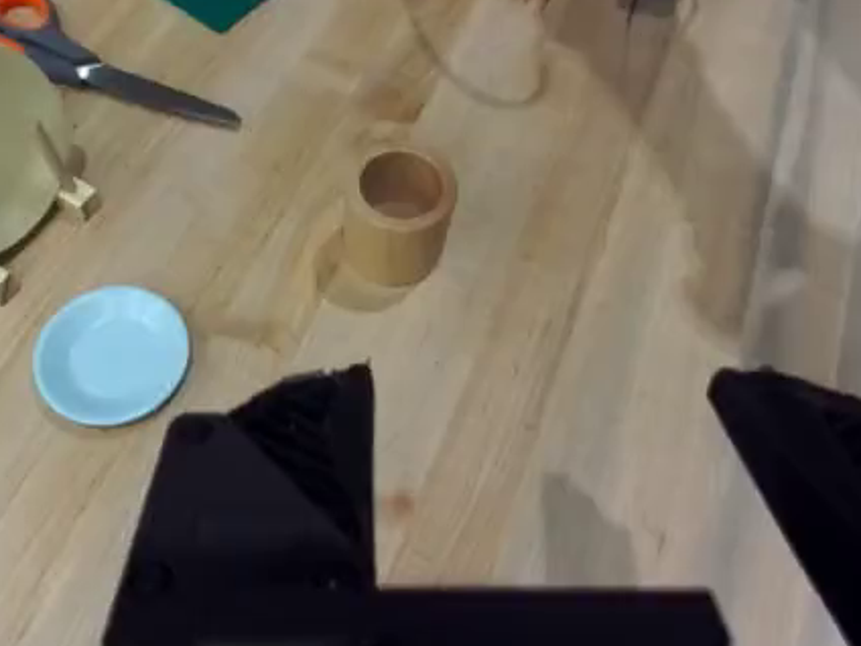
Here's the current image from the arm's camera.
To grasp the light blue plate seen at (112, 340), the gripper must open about 77mm.
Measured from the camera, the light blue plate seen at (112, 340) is 395mm away.
